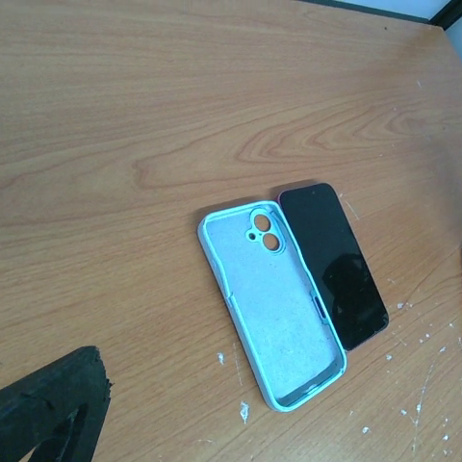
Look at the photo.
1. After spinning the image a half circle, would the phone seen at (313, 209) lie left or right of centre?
Left.
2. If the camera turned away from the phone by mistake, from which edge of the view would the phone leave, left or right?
Right.
